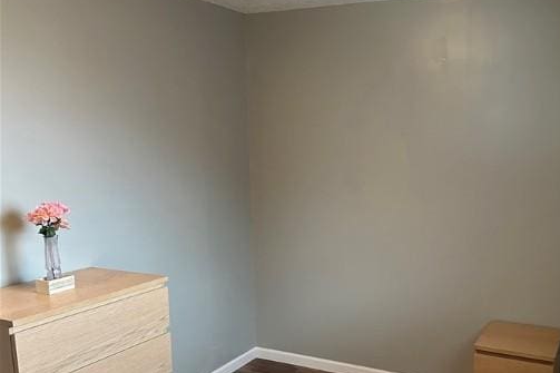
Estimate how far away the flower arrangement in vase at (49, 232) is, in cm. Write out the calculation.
Endpoints: (47, 202), (54, 294)
Actual size ≈ 37.3 cm
Size in the image = √((54 - 47)² + (294 - 202)²) = 92 px
Focal length ≈ 590 px
Distance = focal length · actual size / size in the image = 590 · 37.3 / 92 = 239.2 cm
